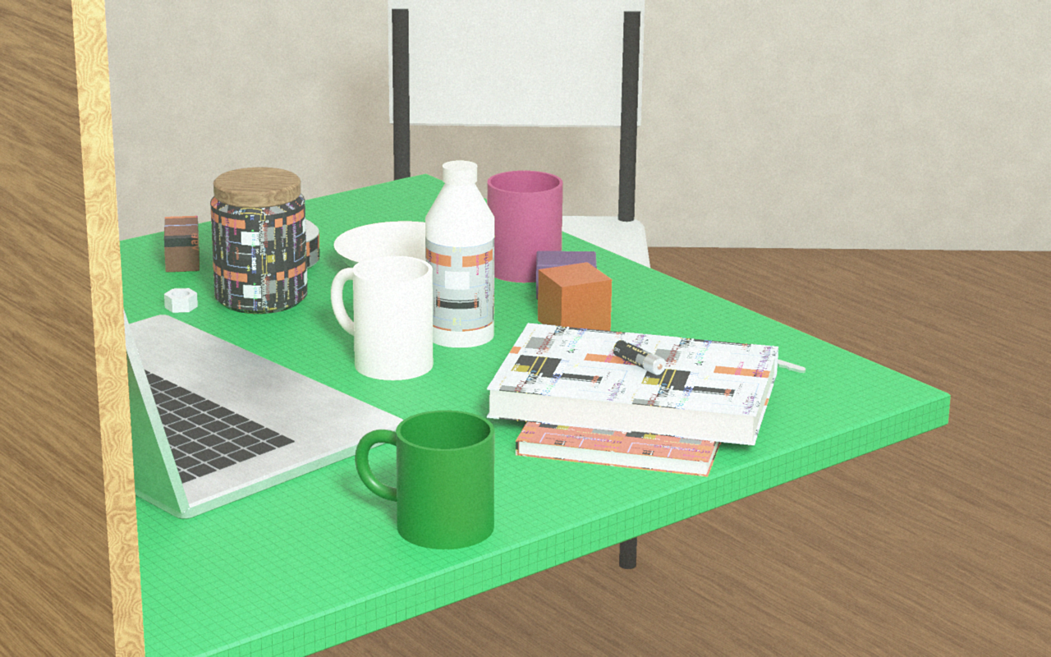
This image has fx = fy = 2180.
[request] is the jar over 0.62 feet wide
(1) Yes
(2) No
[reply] (2)
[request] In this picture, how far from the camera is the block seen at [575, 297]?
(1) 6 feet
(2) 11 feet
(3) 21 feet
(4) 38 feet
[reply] (1)
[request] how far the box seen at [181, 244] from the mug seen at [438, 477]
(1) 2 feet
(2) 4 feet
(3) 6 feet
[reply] (1)
